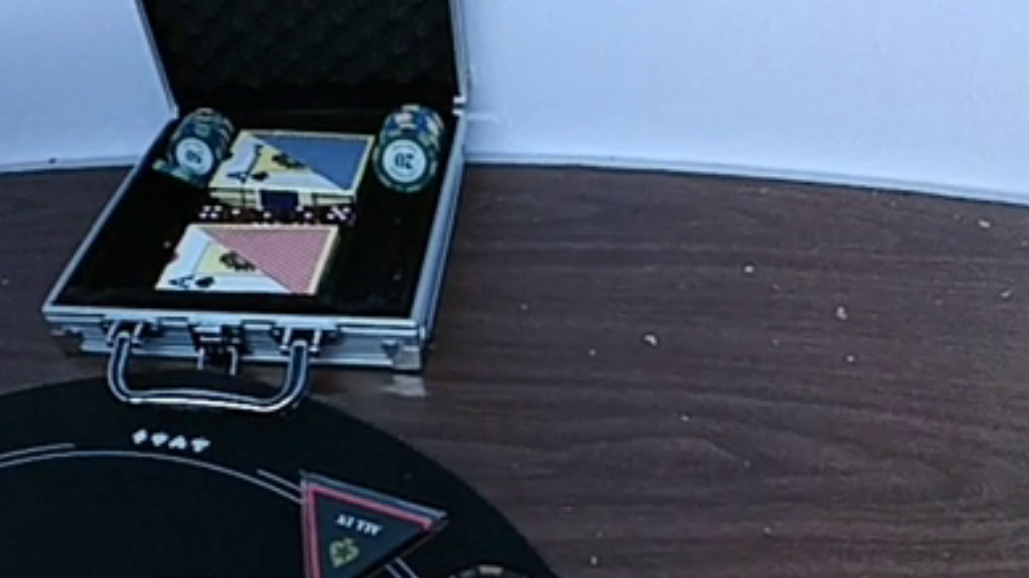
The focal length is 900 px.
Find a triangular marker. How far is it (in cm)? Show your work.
Position in the image: (357, 529)
Endpoints: (304, 542), (418, 542)
Apparent span = 418 − 304 = 114 px
Physical span ≈ 4.7 cm
Distance from the camera = focal length × physical span / apparent span = 900 × 4.7 / 114 = 37.1 cm
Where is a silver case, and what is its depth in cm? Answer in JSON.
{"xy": [88, 331], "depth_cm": 45.8}
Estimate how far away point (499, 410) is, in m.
0.419
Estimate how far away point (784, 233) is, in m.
0.498
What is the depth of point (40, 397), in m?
0.450
